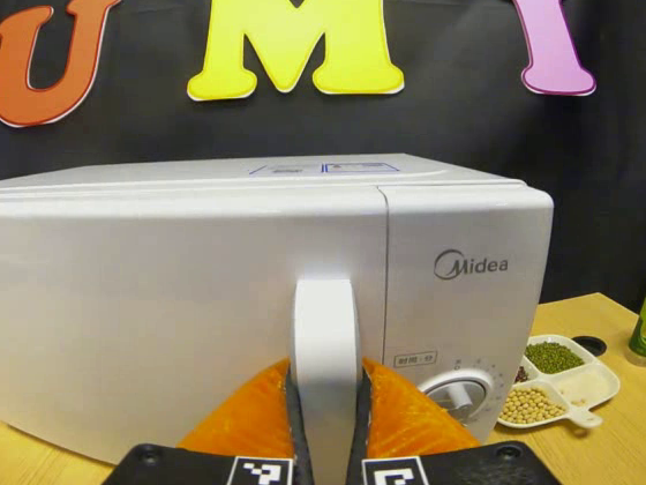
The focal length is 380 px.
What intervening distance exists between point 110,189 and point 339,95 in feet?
1.501

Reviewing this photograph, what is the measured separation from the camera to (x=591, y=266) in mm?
543

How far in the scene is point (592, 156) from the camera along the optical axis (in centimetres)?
50.7

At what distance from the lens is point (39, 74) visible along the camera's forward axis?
44.3 centimetres

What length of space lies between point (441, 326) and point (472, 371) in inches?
1.35

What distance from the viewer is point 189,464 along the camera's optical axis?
7.0 cm

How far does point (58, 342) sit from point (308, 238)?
0.141 metres

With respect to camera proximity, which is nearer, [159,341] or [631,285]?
[159,341]

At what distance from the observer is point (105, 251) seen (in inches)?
5.08

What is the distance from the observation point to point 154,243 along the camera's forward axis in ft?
0.421

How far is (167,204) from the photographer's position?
0.128 meters

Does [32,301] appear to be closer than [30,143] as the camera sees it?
Yes

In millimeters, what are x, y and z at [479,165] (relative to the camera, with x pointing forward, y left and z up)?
(534, -248, 134)

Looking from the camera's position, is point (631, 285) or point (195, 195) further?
point (631, 285)

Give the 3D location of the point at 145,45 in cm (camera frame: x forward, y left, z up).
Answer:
(46.8, 29.6, 35.1)

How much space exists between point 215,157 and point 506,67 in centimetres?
50.9

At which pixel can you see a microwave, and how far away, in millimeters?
(157, 303), 134 millimeters

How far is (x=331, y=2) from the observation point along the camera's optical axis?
481 mm
